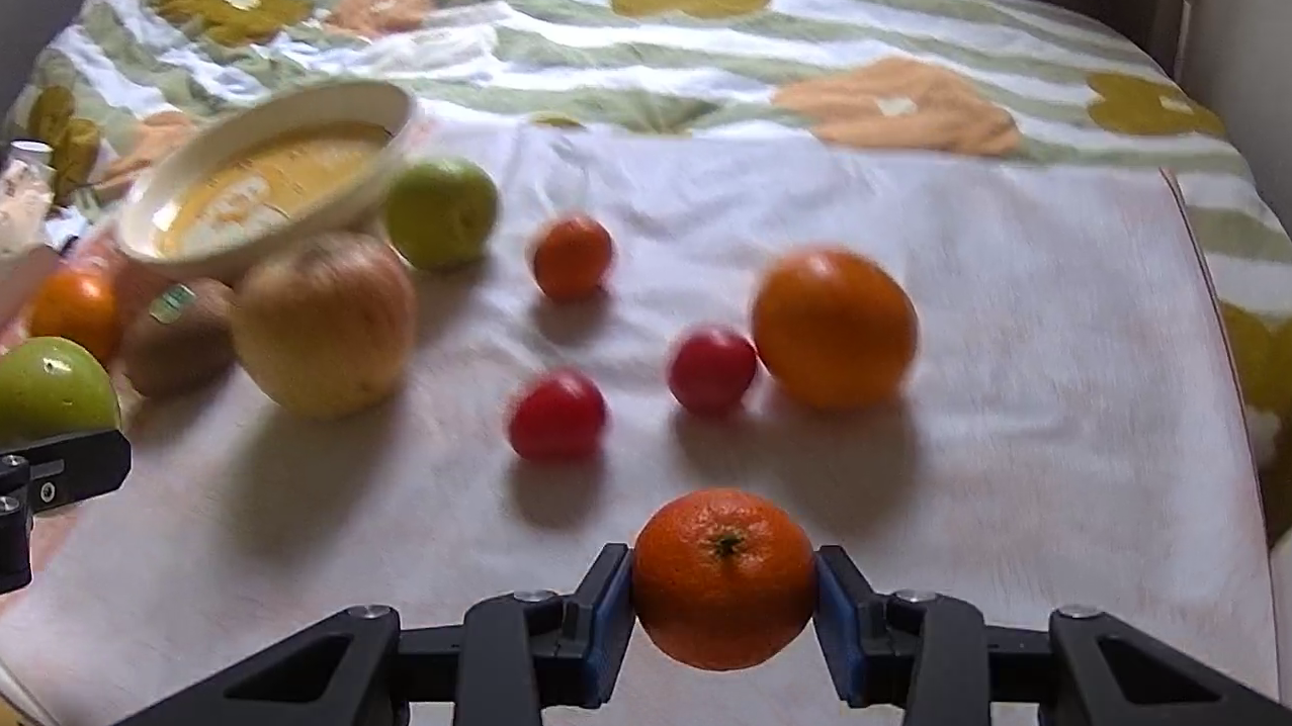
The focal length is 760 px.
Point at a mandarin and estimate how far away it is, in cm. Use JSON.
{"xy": [721, 585], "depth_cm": 12.4}
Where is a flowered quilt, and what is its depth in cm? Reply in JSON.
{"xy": [862, 61], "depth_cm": 91.8}
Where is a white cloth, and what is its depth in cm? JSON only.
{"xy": [1064, 449], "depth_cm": 25.4}
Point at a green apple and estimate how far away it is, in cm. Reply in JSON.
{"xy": [441, 207], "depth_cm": 30.8}
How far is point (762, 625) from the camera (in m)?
0.124
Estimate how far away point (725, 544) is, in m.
0.127
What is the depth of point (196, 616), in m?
0.209
